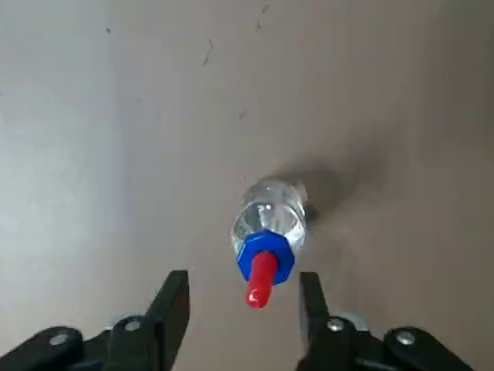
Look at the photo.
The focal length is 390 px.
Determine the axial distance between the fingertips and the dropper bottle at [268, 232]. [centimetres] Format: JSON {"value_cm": 9.1}
